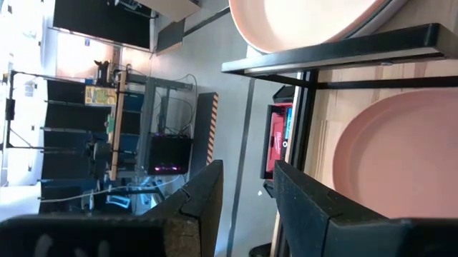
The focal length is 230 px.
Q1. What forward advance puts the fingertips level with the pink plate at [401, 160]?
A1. 14.3 centimeters

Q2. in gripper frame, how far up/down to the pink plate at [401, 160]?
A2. down 6.9 centimeters

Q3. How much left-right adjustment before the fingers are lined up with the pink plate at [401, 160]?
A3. right 18.8 centimeters

